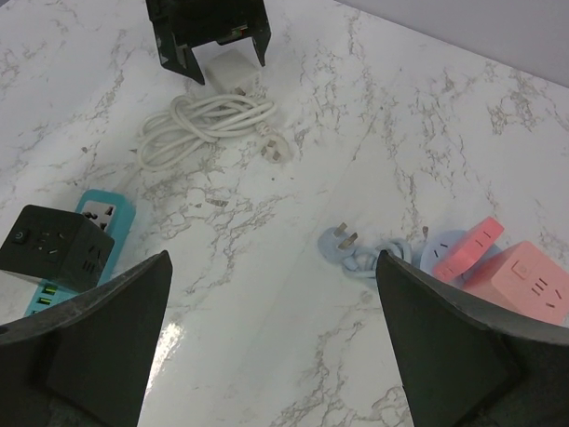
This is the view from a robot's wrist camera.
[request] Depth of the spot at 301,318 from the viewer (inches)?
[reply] Approximately 14.5 in
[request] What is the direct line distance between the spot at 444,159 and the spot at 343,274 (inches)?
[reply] Approximately 8.1 in
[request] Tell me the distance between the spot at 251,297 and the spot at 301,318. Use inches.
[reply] Approximately 2.1 in
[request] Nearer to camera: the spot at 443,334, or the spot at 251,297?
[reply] The spot at 443,334
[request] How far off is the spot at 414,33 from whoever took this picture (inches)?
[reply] Approximately 22.1 in
